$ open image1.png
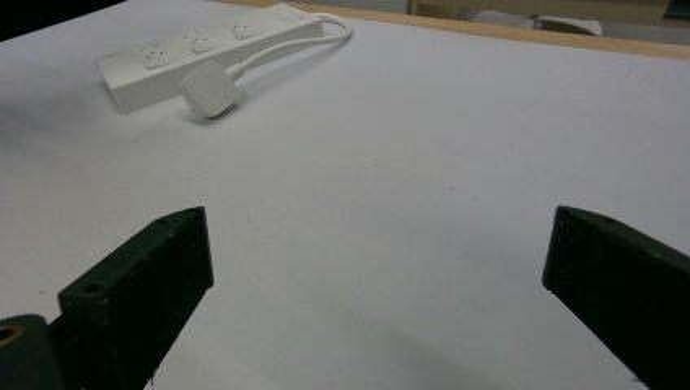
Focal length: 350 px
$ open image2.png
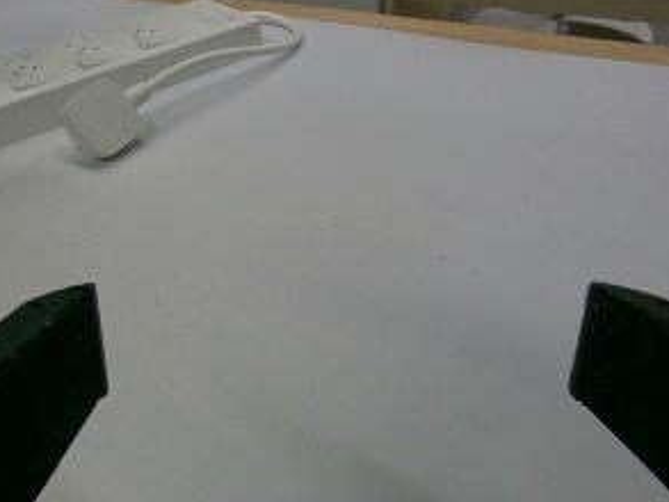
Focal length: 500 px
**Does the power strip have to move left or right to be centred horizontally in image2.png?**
right

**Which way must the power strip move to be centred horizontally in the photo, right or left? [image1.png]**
right

